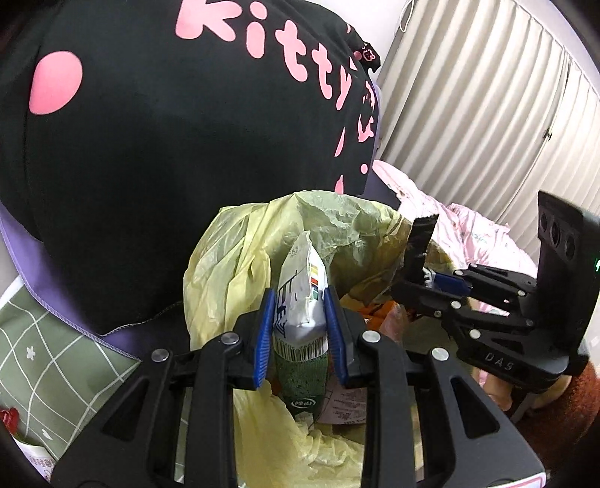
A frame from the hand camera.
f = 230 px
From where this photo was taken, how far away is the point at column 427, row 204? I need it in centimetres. Approx. 125.6 centimetres
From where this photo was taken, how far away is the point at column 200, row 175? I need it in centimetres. Approx. 13.1 centimetres
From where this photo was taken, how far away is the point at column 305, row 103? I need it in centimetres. Approx. 20.4 centimetres
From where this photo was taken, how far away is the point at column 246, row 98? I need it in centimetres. Approx. 14.2 centimetres
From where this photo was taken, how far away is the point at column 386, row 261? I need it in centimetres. Approx. 21.1 centimetres
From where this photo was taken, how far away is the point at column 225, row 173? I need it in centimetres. Approx. 14.8 centimetres
